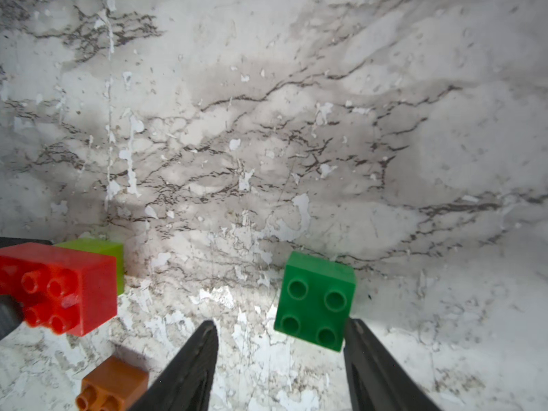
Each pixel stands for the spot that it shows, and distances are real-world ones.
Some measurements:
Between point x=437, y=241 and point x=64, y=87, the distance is 22.7 centimeters.
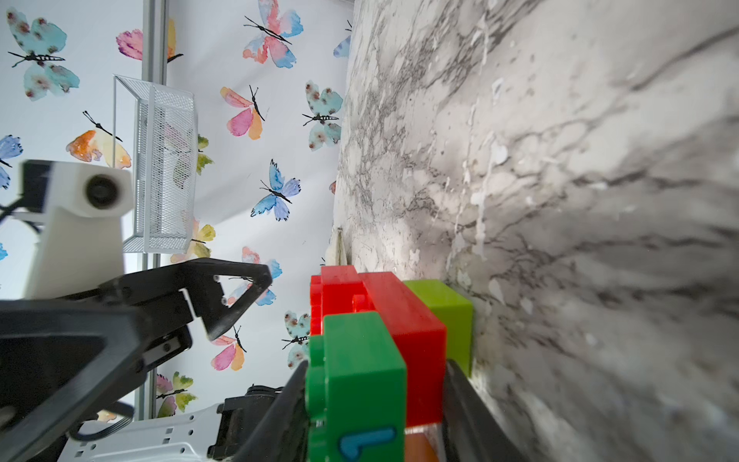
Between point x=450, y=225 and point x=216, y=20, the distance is 71.1 centimeters.
